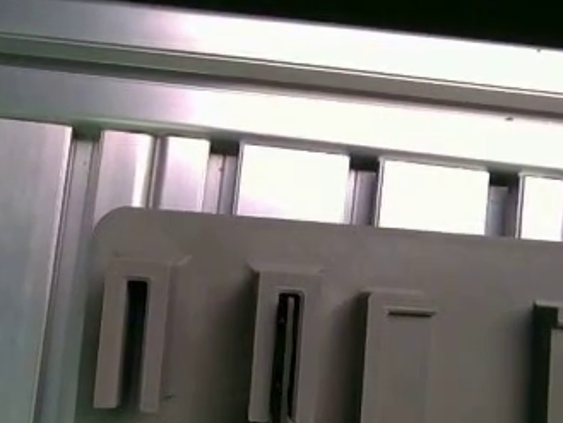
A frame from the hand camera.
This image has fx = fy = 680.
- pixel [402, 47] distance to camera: 0.198 m
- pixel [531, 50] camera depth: 0.203 m
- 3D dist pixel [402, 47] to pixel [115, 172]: 0.089 m
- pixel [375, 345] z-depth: 0.175 m
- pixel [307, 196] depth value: 0.192 m
